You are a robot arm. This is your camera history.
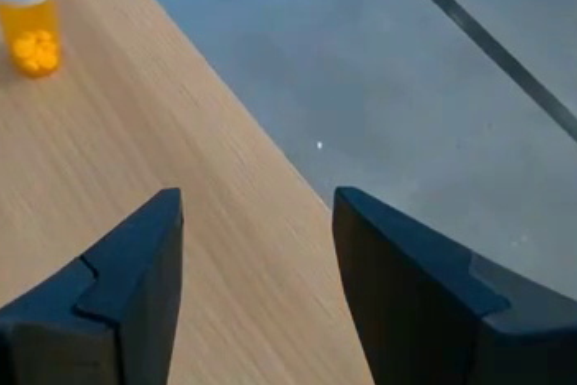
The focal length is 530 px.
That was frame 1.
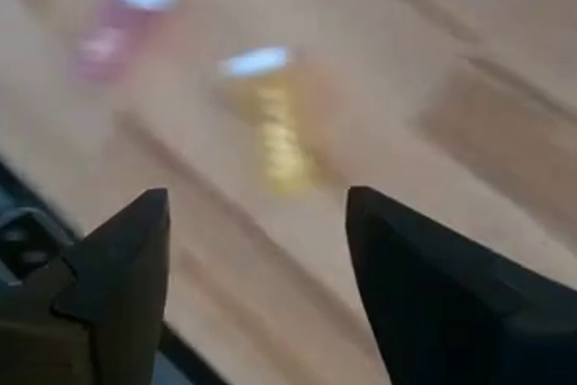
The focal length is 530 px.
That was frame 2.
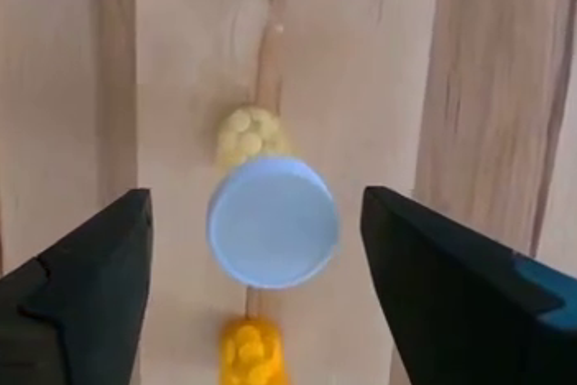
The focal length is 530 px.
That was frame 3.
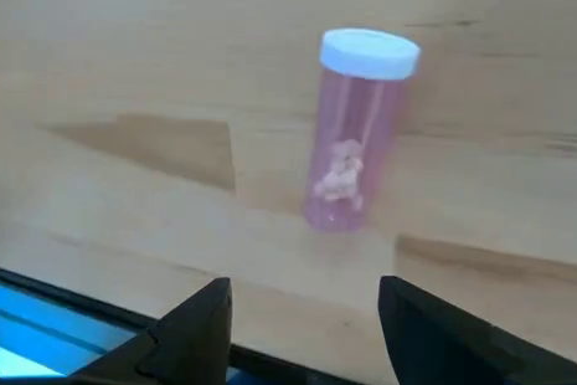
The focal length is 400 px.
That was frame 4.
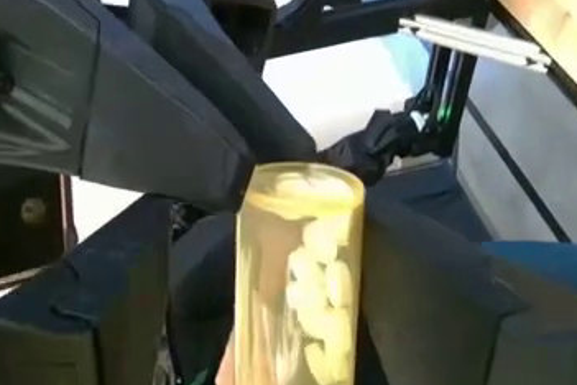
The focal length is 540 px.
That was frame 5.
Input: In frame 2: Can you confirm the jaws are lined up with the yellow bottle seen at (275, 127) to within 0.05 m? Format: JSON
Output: {"answer": true}
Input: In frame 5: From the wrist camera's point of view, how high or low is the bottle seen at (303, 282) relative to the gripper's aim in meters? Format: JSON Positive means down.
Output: {"down_m": 0.005}
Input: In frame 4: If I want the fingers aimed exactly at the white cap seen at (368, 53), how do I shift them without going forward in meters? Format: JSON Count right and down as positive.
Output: {"right_m": 0.014, "down_m": -0.061}
